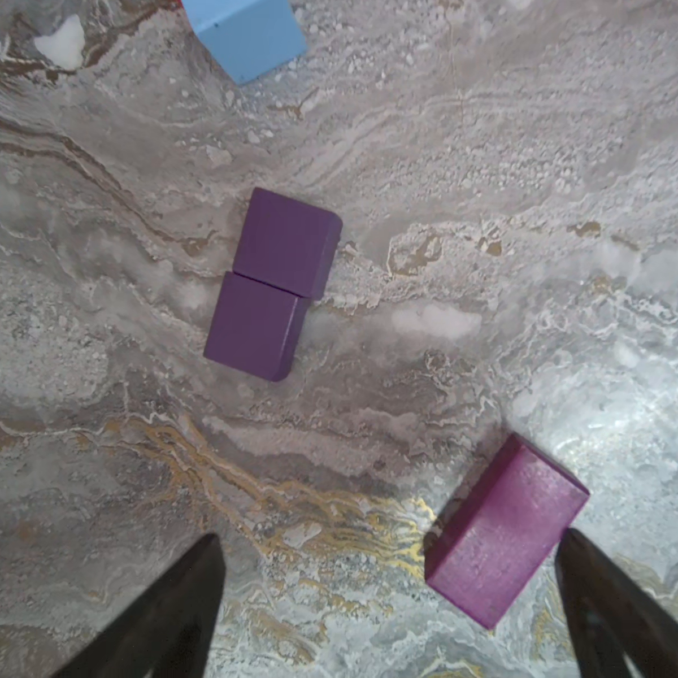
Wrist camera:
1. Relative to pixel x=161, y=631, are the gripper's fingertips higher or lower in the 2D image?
higher
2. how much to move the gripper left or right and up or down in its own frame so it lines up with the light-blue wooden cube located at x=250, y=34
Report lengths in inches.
left 1.8 inches; up 4.5 inches
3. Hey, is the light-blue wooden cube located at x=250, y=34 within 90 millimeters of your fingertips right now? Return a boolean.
false
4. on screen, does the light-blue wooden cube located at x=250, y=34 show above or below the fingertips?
above
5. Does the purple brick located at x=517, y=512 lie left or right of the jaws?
right
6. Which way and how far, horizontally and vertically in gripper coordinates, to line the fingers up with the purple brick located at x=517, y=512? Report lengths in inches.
right 1.7 inches; down 0.9 inches
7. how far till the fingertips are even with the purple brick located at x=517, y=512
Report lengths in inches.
roughly 1.1 inches
